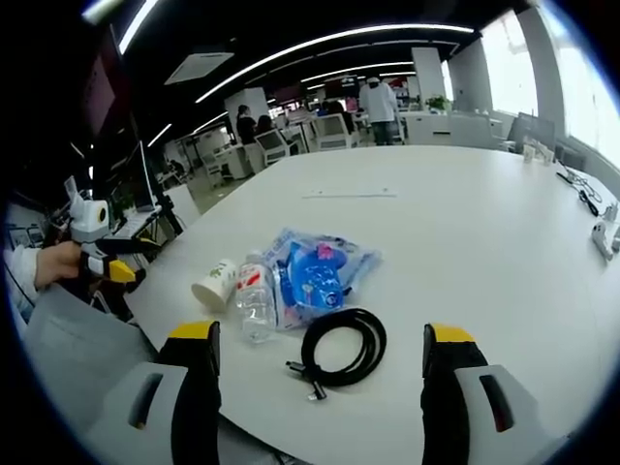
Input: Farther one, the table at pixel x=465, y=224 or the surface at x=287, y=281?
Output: the table at pixel x=465, y=224
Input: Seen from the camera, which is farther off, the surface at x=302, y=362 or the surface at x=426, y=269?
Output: That's the surface at x=426, y=269.
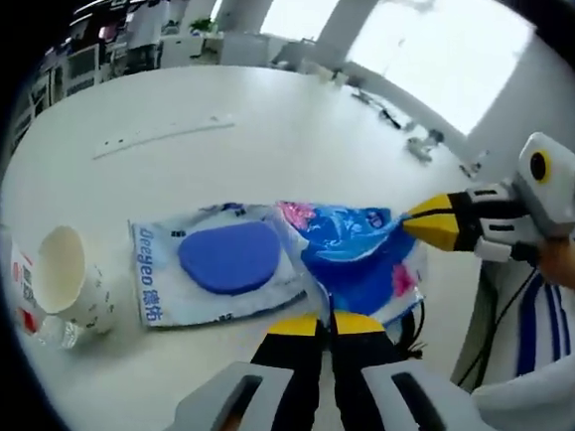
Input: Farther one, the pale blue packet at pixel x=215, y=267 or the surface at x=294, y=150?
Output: the surface at x=294, y=150
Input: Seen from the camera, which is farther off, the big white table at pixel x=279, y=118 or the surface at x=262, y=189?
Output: That's the big white table at pixel x=279, y=118.
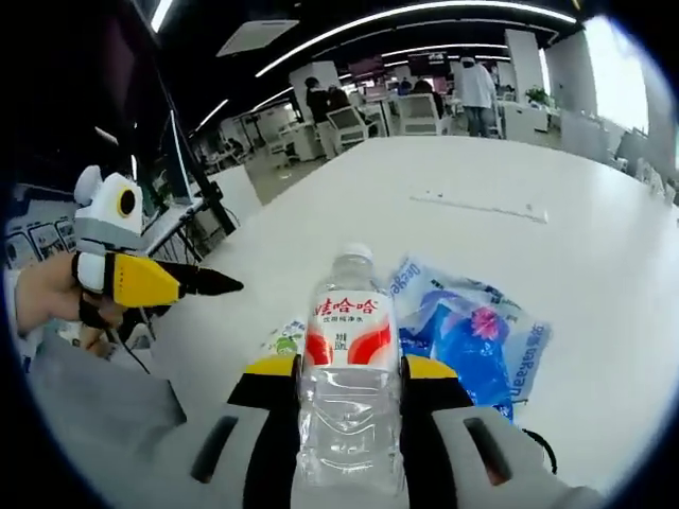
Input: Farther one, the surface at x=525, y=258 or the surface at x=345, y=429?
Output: the surface at x=525, y=258
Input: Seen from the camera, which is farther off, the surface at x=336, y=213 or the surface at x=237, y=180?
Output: That's the surface at x=237, y=180.
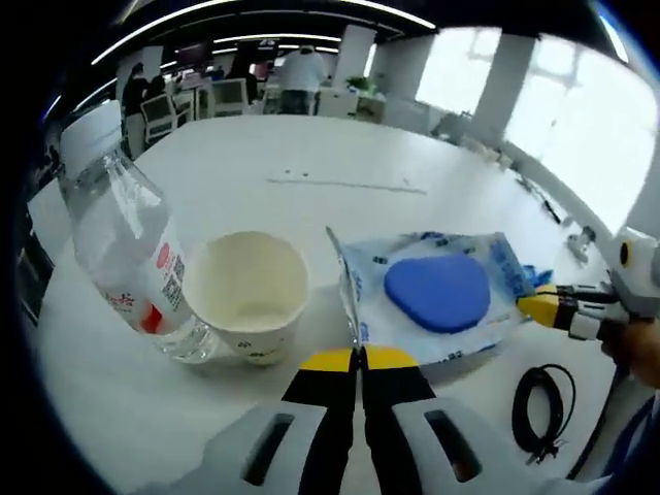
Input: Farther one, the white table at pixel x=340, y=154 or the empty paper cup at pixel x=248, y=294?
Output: the white table
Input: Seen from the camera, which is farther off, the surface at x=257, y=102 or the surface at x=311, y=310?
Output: That's the surface at x=257, y=102.
